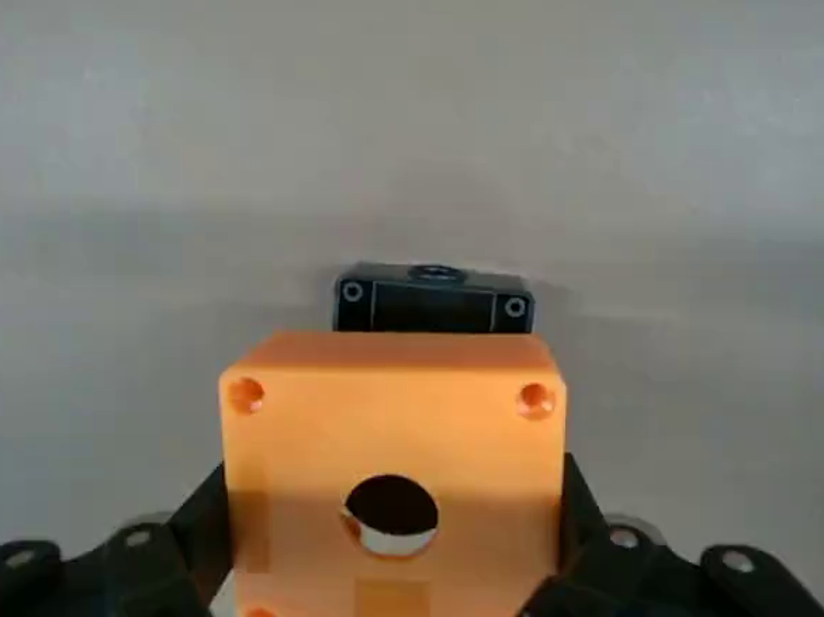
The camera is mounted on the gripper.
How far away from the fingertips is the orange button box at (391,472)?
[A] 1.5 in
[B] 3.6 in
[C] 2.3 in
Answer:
A
